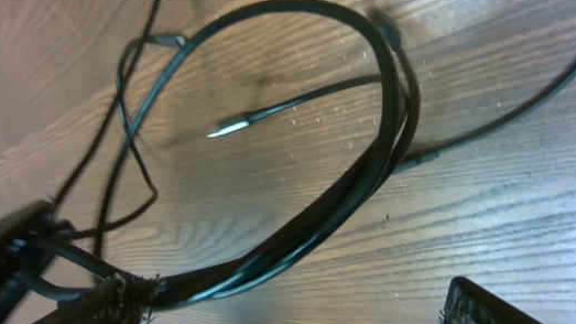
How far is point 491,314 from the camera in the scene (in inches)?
2.92

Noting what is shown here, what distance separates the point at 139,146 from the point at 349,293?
0.840ft

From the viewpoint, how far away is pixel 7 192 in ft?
2.158

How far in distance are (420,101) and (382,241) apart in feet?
0.355

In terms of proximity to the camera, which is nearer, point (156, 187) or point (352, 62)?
point (352, 62)

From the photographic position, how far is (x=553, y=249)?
0.654 feet

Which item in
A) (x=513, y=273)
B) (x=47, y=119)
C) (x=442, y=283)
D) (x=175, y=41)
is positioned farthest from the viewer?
(x=47, y=119)

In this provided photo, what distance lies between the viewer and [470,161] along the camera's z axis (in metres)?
0.206

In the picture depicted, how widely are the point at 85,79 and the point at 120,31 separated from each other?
9.3cm

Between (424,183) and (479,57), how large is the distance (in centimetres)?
8.2

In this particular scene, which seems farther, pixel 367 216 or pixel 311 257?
pixel 311 257

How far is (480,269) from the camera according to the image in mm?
228

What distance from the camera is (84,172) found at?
0.467 m

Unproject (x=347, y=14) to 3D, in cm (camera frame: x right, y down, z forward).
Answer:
(3.5, -8.7, 20.9)

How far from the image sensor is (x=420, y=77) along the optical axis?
0.664 feet

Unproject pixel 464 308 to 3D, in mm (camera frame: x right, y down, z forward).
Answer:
(43, 36, 86)

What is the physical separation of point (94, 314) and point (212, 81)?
0.772 feet

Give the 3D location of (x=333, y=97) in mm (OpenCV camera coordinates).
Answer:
(30, -43, 237)

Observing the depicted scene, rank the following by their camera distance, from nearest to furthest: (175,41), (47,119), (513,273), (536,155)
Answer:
(536,155) < (513,273) < (175,41) < (47,119)

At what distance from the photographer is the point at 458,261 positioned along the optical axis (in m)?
0.234

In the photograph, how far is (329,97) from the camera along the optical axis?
0.781 ft

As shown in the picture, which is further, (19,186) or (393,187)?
(19,186)

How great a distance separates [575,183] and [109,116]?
0.401 meters
